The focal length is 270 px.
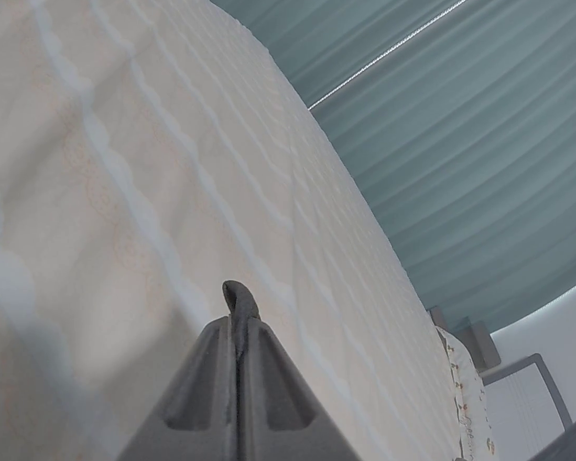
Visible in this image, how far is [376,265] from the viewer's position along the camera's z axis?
0.624 m

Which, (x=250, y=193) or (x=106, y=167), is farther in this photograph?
(x=250, y=193)

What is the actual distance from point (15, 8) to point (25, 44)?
0.041 m

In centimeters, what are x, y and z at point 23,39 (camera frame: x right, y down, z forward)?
(-15.4, -11.0, 8.8)

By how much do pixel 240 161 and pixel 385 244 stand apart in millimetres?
773

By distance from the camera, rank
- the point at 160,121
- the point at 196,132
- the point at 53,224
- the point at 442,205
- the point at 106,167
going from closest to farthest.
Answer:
the point at 53,224 < the point at 106,167 < the point at 160,121 < the point at 196,132 < the point at 442,205

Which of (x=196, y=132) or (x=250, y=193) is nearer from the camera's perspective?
(x=196, y=132)

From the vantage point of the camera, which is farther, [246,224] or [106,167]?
[246,224]

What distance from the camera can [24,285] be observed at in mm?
70

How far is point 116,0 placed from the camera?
7.45 inches

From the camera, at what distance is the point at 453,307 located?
1554mm

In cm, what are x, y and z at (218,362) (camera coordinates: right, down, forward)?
(-1.8, 3.8, 7.2)

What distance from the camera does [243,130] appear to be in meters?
0.316

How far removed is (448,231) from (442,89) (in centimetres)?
69.5

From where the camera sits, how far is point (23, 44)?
0.088 meters

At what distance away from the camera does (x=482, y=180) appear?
122.7cm

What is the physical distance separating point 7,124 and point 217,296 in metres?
0.146

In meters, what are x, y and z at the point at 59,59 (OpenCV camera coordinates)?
(-0.140, -0.104, 0.110)

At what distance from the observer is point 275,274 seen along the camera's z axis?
0.229 meters

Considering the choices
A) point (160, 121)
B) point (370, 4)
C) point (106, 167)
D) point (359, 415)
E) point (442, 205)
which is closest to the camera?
point (106, 167)

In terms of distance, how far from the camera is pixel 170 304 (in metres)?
0.128

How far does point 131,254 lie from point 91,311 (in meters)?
0.036

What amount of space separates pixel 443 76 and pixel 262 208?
129.2 cm
